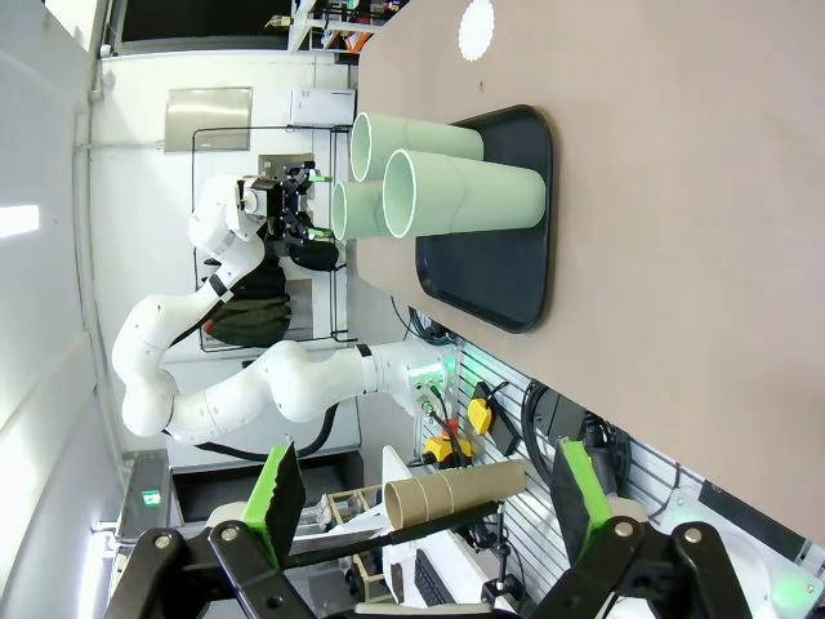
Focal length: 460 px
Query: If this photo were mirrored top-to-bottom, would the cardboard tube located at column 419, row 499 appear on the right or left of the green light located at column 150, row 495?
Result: right
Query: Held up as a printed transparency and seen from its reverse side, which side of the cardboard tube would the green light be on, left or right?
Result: right
